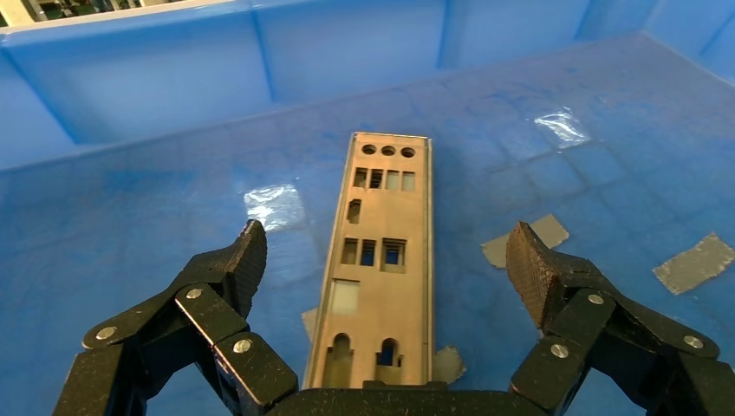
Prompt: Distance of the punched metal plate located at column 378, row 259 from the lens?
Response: approximately 17.1 centimetres

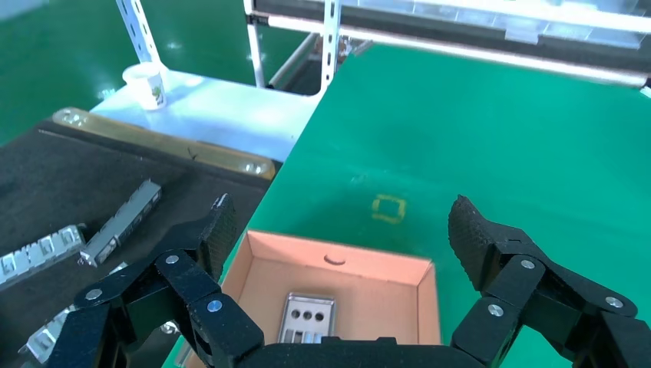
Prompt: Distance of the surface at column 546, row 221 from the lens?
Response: approximately 41.1 centimetres

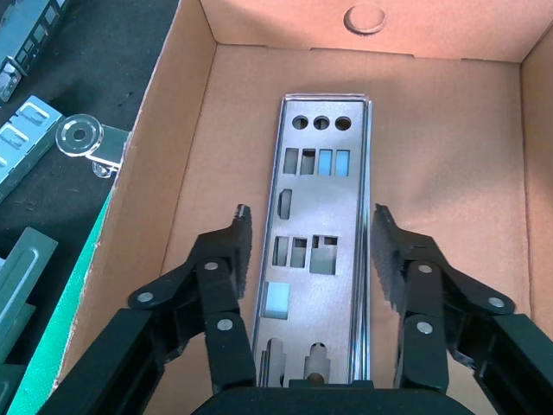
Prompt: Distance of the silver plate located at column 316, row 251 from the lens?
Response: approximately 19.3 centimetres

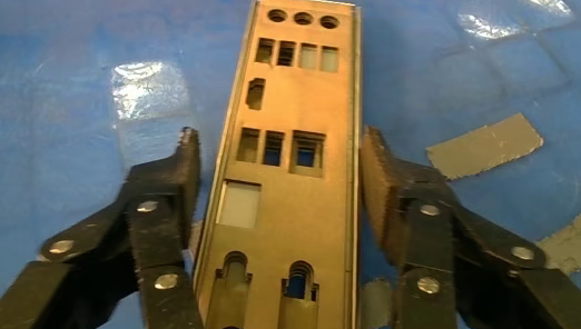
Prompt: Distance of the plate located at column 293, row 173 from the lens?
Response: approximately 16.3 centimetres

